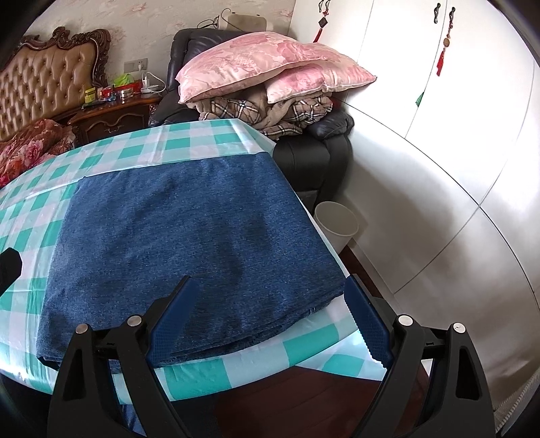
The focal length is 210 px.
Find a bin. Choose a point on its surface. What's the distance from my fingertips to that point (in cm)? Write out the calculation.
Where the fingertips would meet: at (273, 281), depth ~ 12.9 cm
Bin: at (336, 224), depth ~ 100.0 cm
Ahead = object depth - fingertip depth = 100.0 - 12.9 = 87.1 cm
Right of the fingertips ~ 32.1 cm
Down from the fingertips ~ -3.3 cm
Distance = sqrt(ahead**2 + right**2 + down**2) = sqrt(87.1**2 + 32.1**2 + (-3.3)**2) = 92.9 cm
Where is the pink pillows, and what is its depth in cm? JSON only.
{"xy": [267, 64], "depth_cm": 56.9}
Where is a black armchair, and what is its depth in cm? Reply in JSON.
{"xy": [314, 152], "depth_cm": 82.7}
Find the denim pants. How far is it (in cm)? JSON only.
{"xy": [189, 243], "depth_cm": 18.8}
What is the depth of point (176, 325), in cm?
8.0
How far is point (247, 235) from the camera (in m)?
0.203
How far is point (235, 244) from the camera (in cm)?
19.5
